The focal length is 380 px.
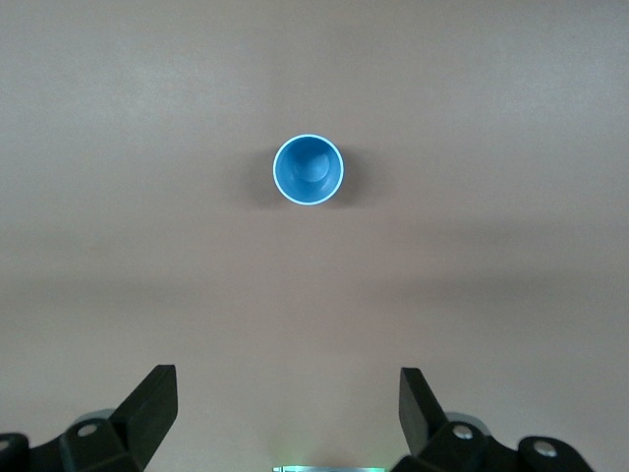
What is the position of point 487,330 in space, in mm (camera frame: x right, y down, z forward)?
(262, 143, 579)

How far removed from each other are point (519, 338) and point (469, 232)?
0.629 ft

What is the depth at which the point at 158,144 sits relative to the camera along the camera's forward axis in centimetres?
52.3

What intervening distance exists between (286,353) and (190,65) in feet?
1.436

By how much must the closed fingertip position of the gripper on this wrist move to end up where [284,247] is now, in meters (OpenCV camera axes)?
(-0.037, -0.045, 0.392)

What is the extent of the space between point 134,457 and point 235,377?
0.526 m

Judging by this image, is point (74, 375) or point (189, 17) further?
point (74, 375)

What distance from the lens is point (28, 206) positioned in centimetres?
55.0

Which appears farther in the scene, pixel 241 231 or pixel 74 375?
pixel 74 375

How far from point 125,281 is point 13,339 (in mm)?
222

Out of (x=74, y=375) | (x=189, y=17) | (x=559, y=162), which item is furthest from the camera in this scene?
(x=74, y=375)

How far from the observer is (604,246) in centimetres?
54.1

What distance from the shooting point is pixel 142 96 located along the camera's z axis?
50.8 cm

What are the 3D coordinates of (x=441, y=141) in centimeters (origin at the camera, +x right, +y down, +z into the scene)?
(16.8, -13.0, 51.2)

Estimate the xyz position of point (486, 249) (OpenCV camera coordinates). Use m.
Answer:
(0.246, 0.017, 0.548)

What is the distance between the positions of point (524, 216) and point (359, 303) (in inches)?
10.47

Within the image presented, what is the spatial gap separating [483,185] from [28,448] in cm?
53.9

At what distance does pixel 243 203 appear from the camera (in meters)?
0.541

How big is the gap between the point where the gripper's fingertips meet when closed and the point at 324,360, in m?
0.456

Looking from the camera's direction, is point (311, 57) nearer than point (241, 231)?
Yes

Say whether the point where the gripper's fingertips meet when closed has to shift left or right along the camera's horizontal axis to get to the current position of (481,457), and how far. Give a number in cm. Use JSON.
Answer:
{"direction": "right", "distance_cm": 5.2}

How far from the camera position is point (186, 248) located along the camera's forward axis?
0.560 metres

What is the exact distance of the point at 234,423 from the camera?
63.4cm

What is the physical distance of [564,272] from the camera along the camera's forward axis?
553mm

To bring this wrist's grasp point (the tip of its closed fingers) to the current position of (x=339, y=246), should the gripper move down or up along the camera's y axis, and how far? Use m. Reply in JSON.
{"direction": "up", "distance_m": 0.047}

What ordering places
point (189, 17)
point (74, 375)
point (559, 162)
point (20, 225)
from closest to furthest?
point (189, 17)
point (559, 162)
point (20, 225)
point (74, 375)

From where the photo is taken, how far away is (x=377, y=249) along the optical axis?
552 mm
